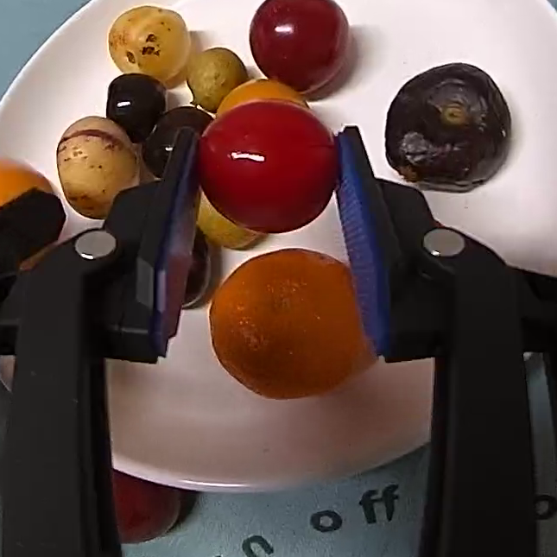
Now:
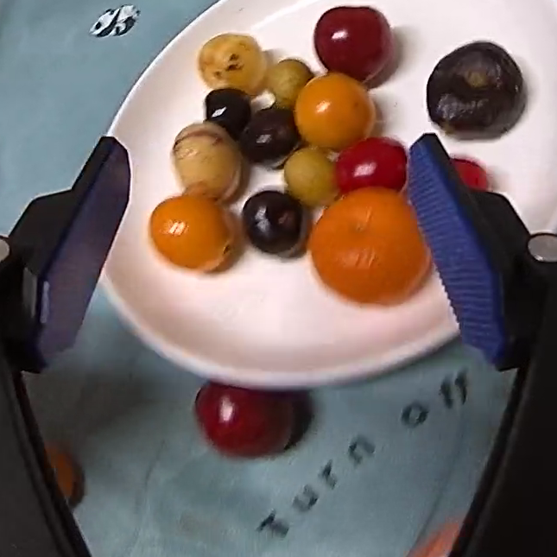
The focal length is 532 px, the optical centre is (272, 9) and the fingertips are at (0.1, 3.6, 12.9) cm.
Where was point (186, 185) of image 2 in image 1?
[67, 195]
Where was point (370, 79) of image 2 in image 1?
[314, 90]
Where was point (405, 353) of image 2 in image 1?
[327, 473]
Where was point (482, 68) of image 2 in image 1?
[462, 102]
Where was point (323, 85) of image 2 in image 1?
[254, 91]
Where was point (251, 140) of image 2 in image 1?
[156, 147]
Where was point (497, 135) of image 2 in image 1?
[473, 187]
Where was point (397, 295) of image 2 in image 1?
[319, 387]
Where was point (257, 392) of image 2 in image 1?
[138, 481]
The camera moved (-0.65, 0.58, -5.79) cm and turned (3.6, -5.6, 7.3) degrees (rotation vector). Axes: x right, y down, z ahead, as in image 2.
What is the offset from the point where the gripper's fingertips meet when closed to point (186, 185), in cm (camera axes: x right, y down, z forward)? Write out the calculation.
In image 1: (67, 195)
Lens distortion: too large to triangulate
Depth ≈ 24.7 cm
Right of the camera ≈ -4.2 cm
Down from the camera ≈ 8.6 cm
Offset = (right, down, depth) - fingertips = (-4.2, 8.6, 24.7) - (0.1, 3.6, 12.9) = (-4.3, 5.0, 11.8) cm
Between the fingers? no
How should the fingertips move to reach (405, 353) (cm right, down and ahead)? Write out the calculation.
In image 1: (327, 473)
Lens distortion: too large to triangulate
Depth ≈ 14.1 cm
Right of the camera ≈ 4.3 cm
Down from the camera ≈ 11.1 cm
Offset = (right, down, depth) - fingertips = (4.3, 11.1, 14.1) - (0.1, 3.6, 12.9) = (4.2, 7.5, 1.2) cm
Between the fingers? no
